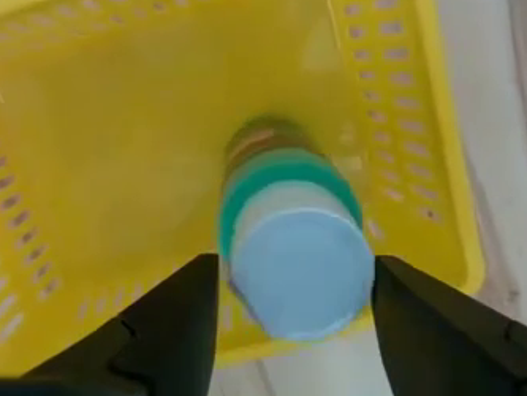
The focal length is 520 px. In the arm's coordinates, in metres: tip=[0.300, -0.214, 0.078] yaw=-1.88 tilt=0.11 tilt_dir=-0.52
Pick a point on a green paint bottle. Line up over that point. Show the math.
Green paint bottle: at (285, 243)
Where the gripper would land: (298, 274)
Gap right in the picture ≈ -0.004 m
Gap up in the picture ≈ 0.012 m
Picture right, in the arm's axes = (cos(yaw), sin(yaw)) = (cos(-1.88), sin(-1.88)) = (-0.304, -0.953)
Picture up, in the arm's axes = (-sin(yaw), cos(yaw)) = (0.953, -0.304)
Move = gap right * picture right + gap up * picture up = -0.004 * (-0.304, -0.953) + 0.012 * (0.953, -0.304) = (0.013, 0.000) m
New position = tip + move = (0.300, -0.214) + (0.013, 0.000) = (0.313, -0.214) m
Length of the move = sqrt(0.013^2 + 0.000^2) = 0.013 m
Lined up before moving (within 0.02 m)? 0.013 < 0.02, so yes
